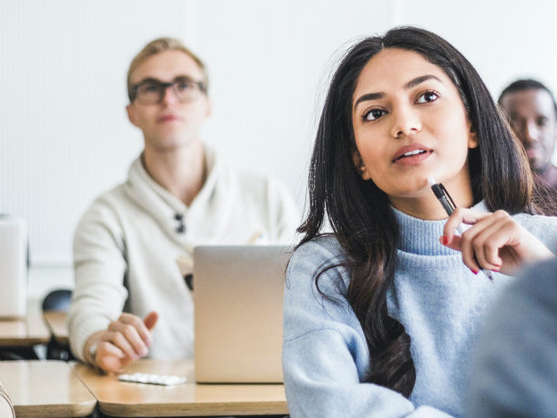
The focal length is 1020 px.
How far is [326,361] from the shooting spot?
1.50 meters

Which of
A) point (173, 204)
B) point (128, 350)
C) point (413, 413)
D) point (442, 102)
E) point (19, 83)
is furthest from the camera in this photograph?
point (19, 83)

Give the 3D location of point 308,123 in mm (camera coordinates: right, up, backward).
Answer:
(154, 442, -5290)

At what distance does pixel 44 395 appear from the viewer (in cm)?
196

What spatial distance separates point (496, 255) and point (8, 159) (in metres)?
4.21

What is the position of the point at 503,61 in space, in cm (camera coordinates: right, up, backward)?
(123, 81, -560)

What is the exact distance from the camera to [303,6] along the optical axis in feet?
17.8

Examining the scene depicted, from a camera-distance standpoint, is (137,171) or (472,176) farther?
(137,171)

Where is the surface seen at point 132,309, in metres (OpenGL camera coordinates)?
(-0.47, -0.32, -3.23)

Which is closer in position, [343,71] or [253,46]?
[343,71]

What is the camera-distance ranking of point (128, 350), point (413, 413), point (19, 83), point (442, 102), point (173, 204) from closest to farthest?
point (413, 413) → point (442, 102) → point (128, 350) → point (173, 204) → point (19, 83)

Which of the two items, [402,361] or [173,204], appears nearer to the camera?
[402,361]

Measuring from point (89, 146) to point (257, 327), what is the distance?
3322mm

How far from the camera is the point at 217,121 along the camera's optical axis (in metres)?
5.36

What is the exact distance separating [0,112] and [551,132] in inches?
110

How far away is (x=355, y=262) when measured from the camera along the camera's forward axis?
164cm

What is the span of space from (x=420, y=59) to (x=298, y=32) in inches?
148

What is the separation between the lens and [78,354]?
2.54 metres

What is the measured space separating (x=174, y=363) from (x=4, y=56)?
3195mm

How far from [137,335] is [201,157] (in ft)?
4.12

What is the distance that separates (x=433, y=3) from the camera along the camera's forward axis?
220 inches

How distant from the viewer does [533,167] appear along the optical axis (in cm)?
335

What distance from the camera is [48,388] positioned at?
6.74ft
